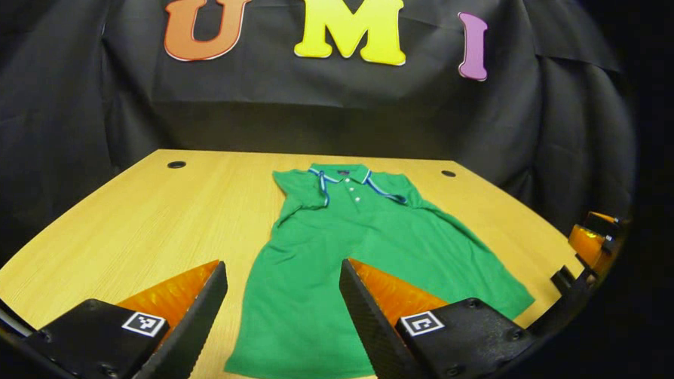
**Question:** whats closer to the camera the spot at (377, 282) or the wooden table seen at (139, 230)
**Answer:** the spot at (377, 282)

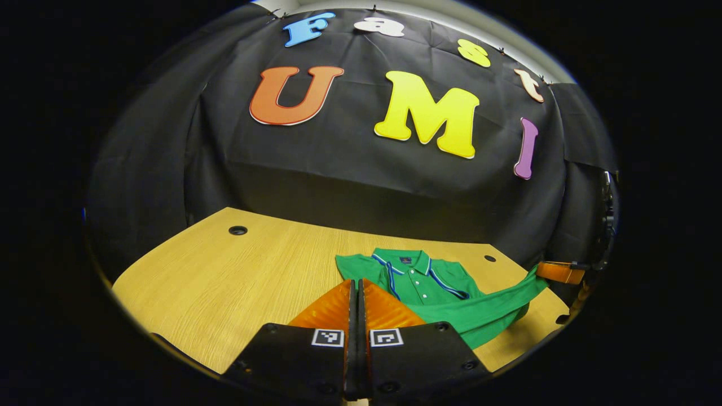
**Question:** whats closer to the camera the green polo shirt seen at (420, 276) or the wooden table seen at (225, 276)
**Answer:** the wooden table

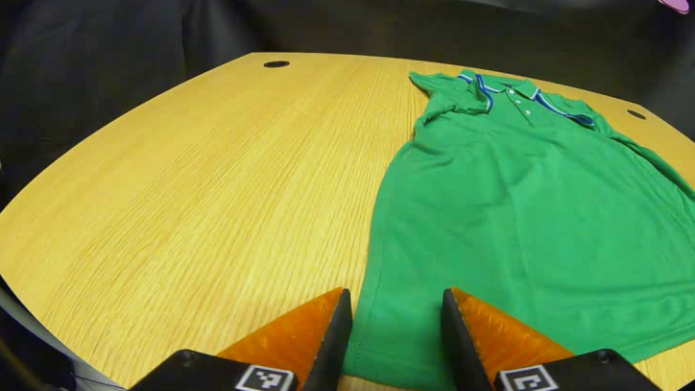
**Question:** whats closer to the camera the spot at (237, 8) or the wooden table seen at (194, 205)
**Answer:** the wooden table seen at (194, 205)

